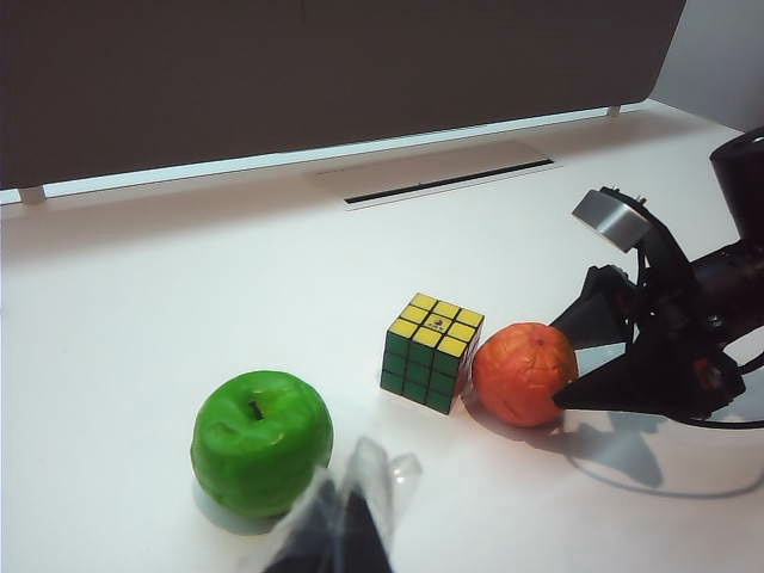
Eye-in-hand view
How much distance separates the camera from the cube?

380 mm, roughly.

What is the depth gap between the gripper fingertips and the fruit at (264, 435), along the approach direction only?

Still 148 mm.

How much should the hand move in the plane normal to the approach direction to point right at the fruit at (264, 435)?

The in-plane displacement from the gripper axis to the fruit at (264, 435) amounts to 60 mm left and 128 mm down.

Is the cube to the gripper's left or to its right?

For the cube, it's right.

